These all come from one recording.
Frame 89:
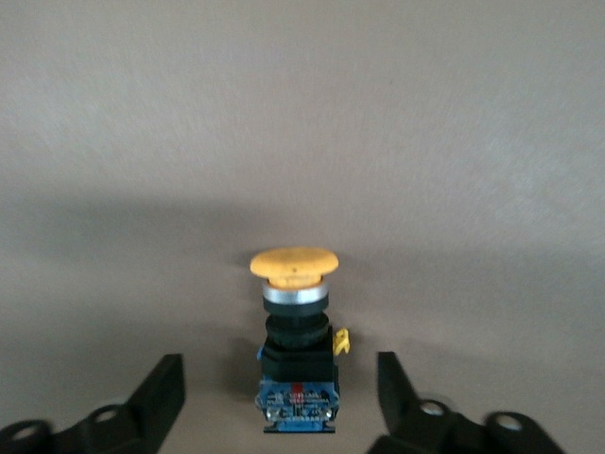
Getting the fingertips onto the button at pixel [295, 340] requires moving 7 mm right, 13 mm up and 7 mm back.
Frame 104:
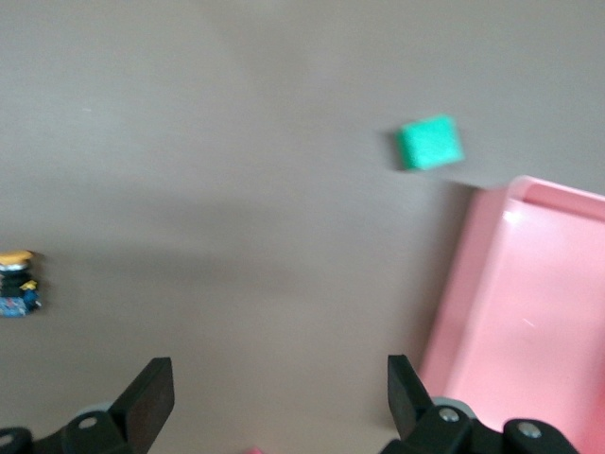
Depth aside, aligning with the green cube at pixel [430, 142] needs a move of 149 mm right and 125 mm up.
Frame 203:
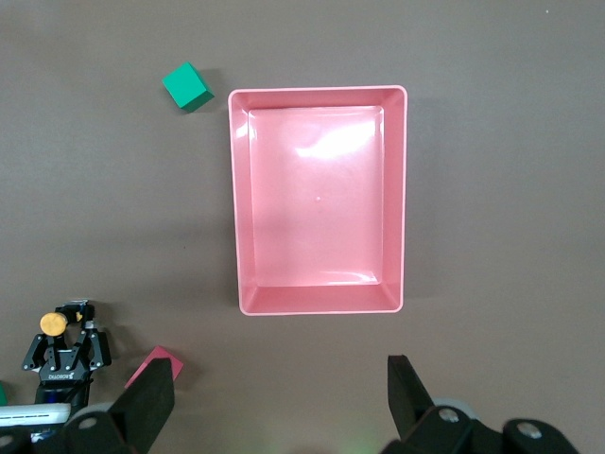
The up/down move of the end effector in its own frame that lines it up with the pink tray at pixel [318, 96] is 206 mm up.
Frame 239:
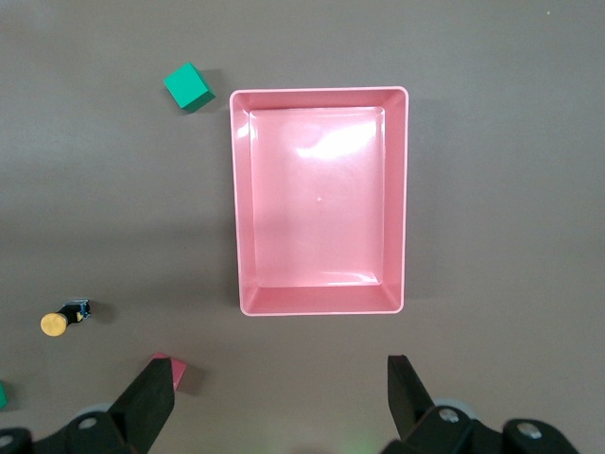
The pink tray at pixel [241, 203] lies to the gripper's left.
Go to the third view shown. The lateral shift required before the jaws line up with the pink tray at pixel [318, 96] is 34 mm right.
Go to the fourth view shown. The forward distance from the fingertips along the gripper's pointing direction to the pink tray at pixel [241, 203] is 393 mm.
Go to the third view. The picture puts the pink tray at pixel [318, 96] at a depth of 527 mm.
